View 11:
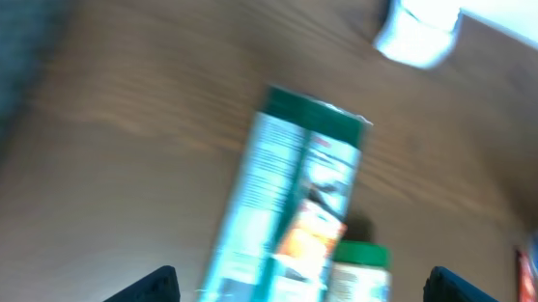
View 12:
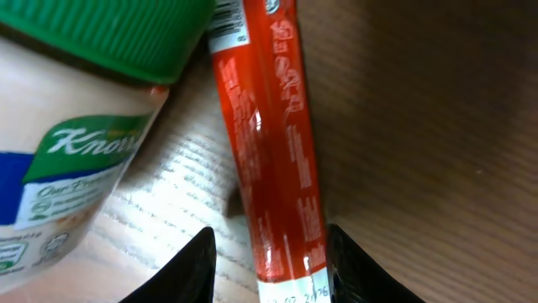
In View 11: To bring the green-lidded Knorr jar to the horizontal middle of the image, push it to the left.
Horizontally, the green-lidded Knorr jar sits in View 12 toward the left.
